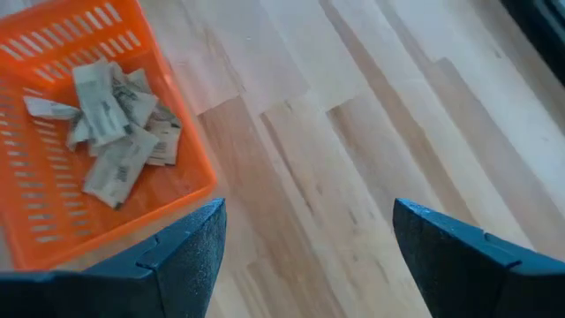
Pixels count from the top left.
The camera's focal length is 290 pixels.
> left or right of the jaws: the orange bin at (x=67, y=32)
Tell me briefly.
Confirmed: left.
> how much further does the gripper need to advance to be level with the orange bin
I need it in cm. A rough figure will do. Tell me briefly.
12 cm more.
